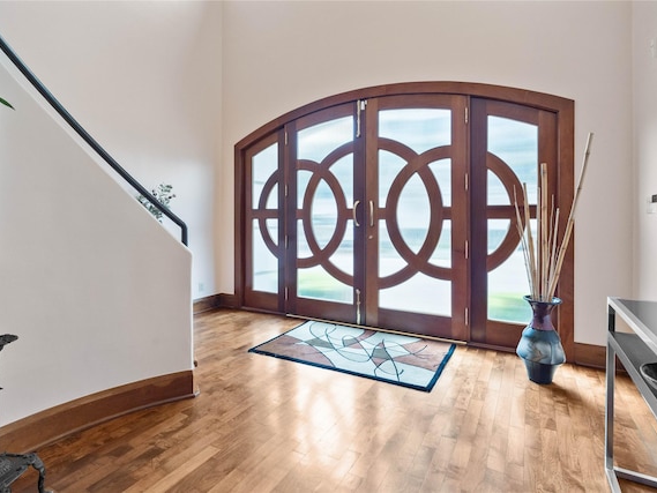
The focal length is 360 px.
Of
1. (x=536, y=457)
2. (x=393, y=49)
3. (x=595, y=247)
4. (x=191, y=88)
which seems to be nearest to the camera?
(x=536, y=457)

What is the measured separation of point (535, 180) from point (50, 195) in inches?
129

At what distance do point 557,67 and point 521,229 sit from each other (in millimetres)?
1332

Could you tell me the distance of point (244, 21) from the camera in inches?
174

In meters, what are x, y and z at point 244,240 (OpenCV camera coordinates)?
(-1.06, -0.07, 4.56)

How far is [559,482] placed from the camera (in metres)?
1.50

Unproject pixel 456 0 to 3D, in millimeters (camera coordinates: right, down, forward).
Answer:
(1135, -2178, 3209)

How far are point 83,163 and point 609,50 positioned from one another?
3.56m

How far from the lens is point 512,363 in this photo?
2.83 m

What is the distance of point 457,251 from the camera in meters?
3.25

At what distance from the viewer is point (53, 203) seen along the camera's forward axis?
5.70 feet

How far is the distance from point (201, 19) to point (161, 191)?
2.20 meters

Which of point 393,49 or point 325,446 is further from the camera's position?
point 393,49

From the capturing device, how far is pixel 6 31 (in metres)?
2.78

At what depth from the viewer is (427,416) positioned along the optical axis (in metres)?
2.03

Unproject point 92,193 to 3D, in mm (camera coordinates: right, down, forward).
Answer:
(-1203, -271, 1860)

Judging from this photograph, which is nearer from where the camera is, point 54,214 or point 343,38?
point 54,214

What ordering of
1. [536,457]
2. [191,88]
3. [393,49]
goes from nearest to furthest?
[536,457] → [393,49] → [191,88]

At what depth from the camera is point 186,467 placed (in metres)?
1.60

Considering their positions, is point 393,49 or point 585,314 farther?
point 393,49

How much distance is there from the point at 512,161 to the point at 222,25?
3.87 metres

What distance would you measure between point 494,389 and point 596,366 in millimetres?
1025

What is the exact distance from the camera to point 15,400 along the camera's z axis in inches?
64.7
